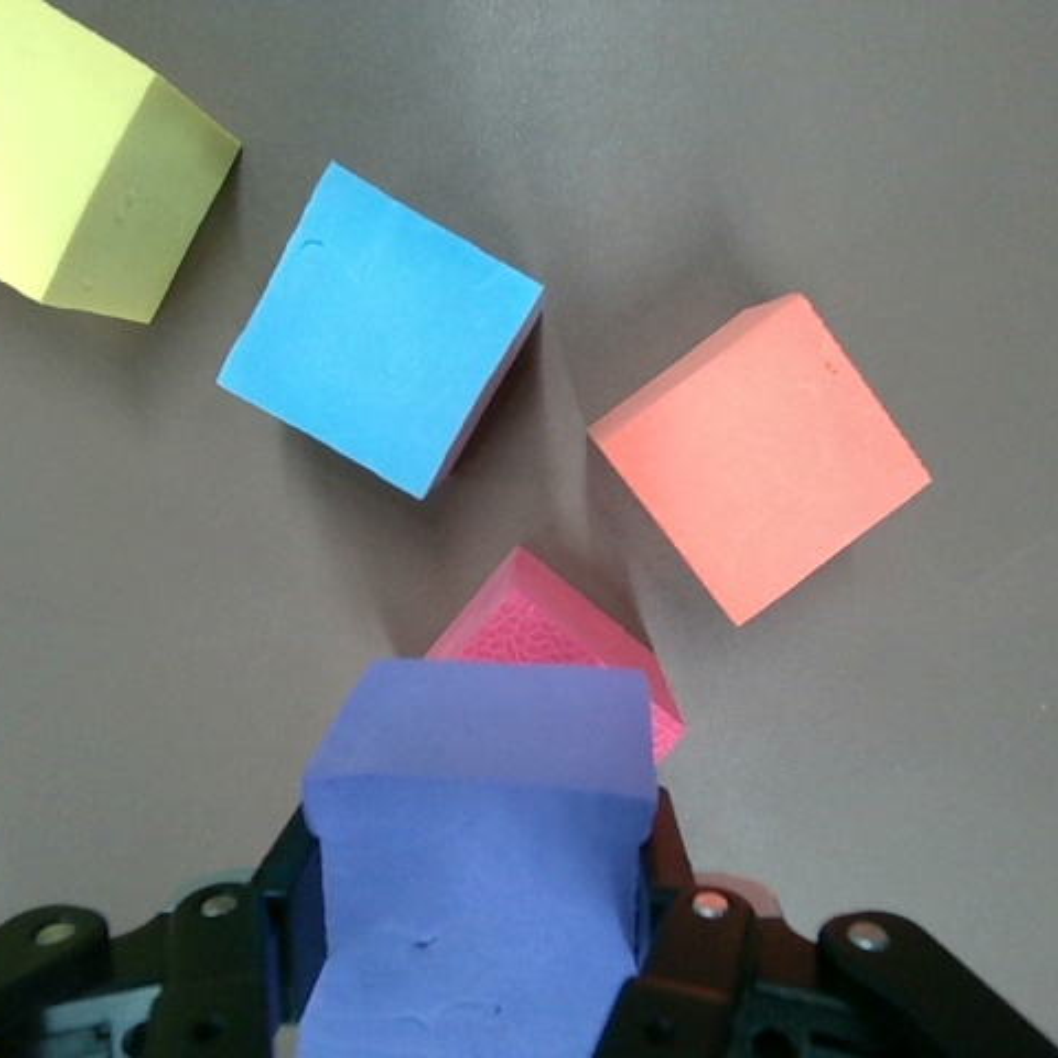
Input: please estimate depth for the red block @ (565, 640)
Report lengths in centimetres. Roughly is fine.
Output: ~22 centimetres.
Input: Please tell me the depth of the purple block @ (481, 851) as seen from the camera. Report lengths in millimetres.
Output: ~134 millimetres.
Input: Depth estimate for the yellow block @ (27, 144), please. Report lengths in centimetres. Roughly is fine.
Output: ~20 centimetres.
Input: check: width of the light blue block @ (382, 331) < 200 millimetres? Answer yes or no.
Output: Yes.
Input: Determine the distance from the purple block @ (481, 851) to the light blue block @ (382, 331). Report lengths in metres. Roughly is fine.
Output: ~0.13 metres.
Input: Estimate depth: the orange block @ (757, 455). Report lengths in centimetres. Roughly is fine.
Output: ~21 centimetres.
